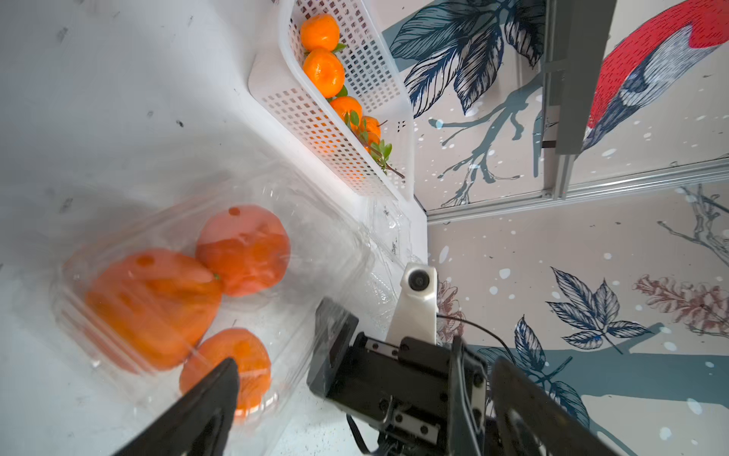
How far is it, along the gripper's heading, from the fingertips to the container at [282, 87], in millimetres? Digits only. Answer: 254
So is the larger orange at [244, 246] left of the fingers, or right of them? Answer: left
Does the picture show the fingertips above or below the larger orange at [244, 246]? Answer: Below
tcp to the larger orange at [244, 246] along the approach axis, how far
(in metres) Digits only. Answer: 0.114
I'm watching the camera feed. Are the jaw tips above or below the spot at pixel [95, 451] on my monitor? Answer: Above
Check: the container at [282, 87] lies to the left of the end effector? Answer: Yes
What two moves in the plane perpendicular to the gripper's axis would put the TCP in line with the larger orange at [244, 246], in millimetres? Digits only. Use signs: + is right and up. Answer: -95, -21
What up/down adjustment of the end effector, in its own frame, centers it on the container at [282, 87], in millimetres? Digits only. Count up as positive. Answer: 84
